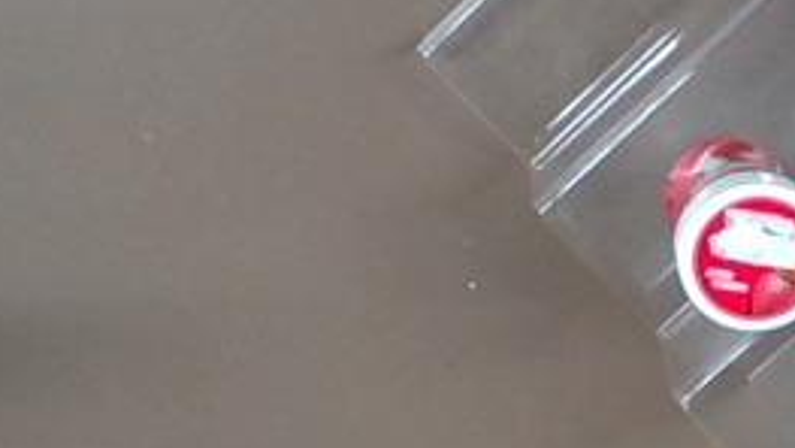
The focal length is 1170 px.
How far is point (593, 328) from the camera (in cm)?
59.4
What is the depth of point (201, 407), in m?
0.600
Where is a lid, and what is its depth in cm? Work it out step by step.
Location: (751, 234)
Edges: (754, 174), (754, 331)
Size in pixels = 331 − 174 = 157 px
Actual size ≈ 5.6 cm
Distance from the camera = focal length × actual size / size in pixels = 1170 × 5.6 / 157 = 41.7 cm
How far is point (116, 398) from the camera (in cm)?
59.9
